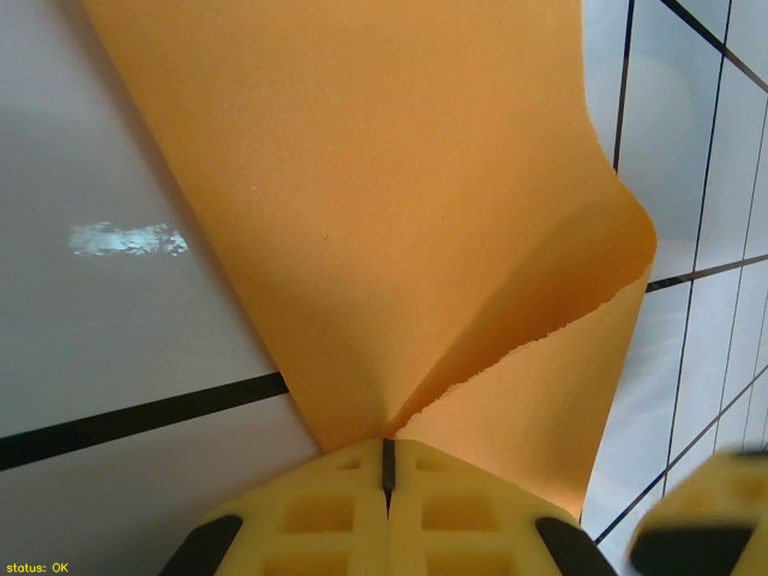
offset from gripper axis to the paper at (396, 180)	1mm right / 52mm up
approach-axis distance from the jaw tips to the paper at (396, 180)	18mm
